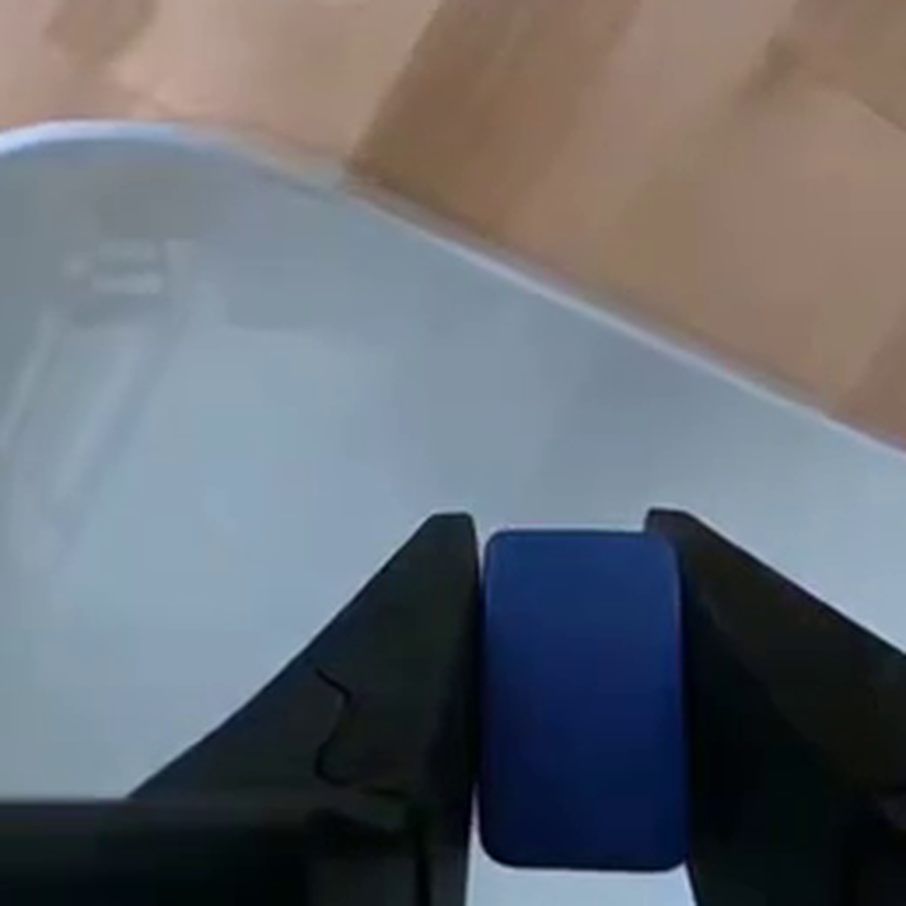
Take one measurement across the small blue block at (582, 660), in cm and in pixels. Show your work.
Physical span ≈ 2.4 cm
Edge pixels: (582, 529), (582, 869)
Span in pixels = 869 - 529 = 340 px
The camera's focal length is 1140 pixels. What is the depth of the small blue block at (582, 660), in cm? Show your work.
Depth = focal length · physical span / span in pixels = 1140 · 2.4 / 340 = 8.0 cm
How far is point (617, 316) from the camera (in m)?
0.184
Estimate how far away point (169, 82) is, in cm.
16.6
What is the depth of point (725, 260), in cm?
18.4
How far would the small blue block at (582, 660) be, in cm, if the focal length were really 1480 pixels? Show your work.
Depth = focal length · physical span / span in pixels = 1480 · 2.4 / 340 = 10.4 cm
